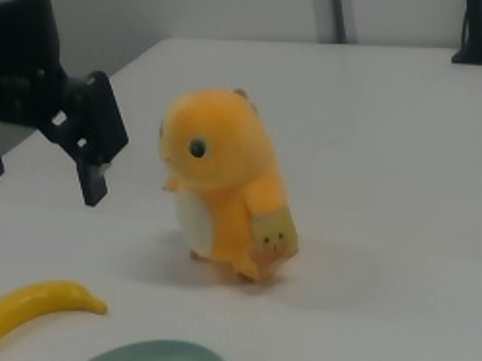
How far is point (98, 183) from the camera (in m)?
0.85
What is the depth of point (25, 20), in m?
0.77
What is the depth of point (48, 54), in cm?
79.2
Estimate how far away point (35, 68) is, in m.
0.79
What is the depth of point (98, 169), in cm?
84.8
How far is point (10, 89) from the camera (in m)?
0.81
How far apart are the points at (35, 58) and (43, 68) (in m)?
0.01
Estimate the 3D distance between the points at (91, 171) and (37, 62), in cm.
9.2
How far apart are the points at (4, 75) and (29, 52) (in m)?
0.02
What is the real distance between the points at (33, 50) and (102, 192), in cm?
12.1
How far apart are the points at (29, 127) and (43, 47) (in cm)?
7.0
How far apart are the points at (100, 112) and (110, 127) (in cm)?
2.2
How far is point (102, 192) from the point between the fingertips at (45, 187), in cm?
5.7
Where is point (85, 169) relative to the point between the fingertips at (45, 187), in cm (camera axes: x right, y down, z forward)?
3.9, -0.8, -4.4
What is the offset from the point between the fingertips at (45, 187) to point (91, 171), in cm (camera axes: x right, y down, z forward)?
4.3, -0.7, -4.2
